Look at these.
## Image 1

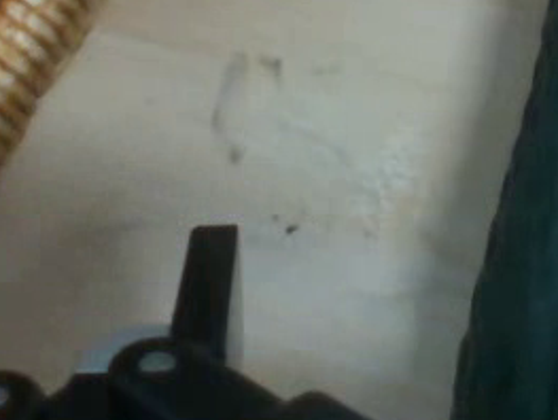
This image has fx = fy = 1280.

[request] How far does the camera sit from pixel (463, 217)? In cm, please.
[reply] 22.9 centimetres
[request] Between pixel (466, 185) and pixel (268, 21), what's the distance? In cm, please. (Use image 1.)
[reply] 4.8 centimetres
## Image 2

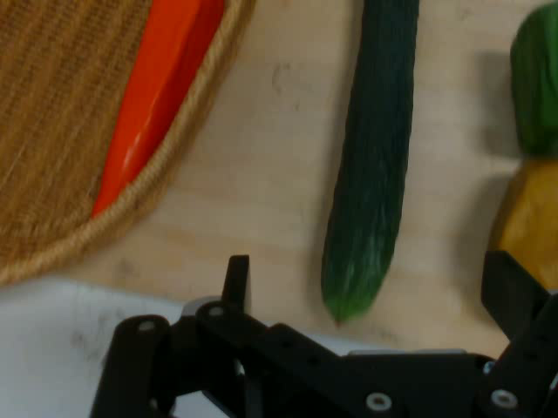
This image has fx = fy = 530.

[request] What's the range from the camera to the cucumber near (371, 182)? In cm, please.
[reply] 29.5 centimetres
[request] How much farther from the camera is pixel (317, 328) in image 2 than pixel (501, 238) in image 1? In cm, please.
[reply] 10.6 centimetres
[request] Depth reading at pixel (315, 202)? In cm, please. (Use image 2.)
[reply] 33.1 centimetres
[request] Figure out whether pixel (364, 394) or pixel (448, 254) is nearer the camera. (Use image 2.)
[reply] pixel (364, 394)
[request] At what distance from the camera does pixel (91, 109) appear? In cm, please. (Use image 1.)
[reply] 24.0 centimetres
